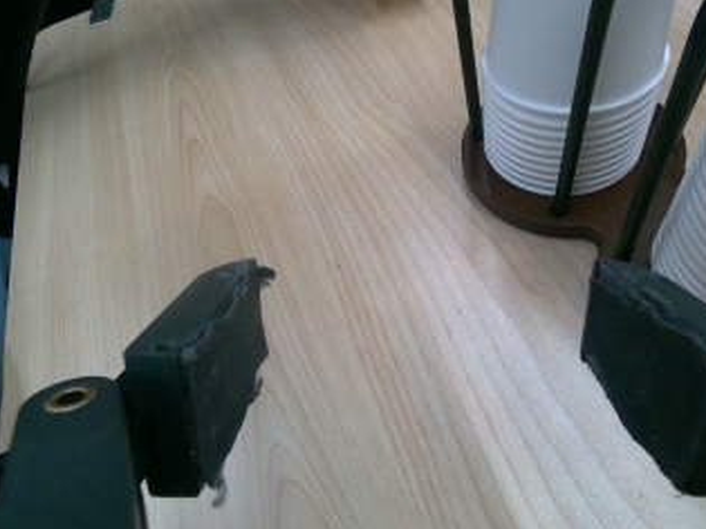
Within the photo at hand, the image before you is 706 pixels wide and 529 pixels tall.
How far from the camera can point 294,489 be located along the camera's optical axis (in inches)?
7.50

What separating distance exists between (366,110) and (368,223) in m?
0.091

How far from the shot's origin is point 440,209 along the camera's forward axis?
25.0cm

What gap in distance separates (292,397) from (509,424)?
9.1cm

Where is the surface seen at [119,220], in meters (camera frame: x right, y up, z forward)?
(-0.141, 0.027, 0.304)

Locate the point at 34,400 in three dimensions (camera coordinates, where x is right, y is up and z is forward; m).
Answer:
(-0.042, -0.018, 0.068)

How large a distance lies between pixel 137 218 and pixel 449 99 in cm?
20.2

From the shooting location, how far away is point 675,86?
128 mm

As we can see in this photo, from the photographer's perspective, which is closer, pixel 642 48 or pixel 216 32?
pixel 642 48

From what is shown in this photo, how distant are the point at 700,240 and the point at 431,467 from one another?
4.85 inches

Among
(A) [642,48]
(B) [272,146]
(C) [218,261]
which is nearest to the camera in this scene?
(A) [642,48]

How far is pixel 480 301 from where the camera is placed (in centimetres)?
21.5

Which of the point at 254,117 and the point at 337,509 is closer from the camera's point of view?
the point at 337,509

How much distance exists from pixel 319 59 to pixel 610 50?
23.1cm

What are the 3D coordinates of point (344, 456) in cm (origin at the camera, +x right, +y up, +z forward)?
(-0.3, -7.6, 19.3)

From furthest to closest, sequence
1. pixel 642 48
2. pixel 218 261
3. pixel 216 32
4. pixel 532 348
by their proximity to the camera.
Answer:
1. pixel 216 32
2. pixel 218 261
3. pixel 532 348
4. pixel 642 48

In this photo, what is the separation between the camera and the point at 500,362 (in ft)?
0.650

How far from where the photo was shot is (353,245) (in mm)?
250

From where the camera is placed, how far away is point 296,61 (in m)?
0.355

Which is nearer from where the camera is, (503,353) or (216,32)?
(503,353)

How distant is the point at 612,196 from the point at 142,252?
24.9 centimetres

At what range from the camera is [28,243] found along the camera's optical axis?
31.4 cm

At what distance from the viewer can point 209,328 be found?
0.249 feet
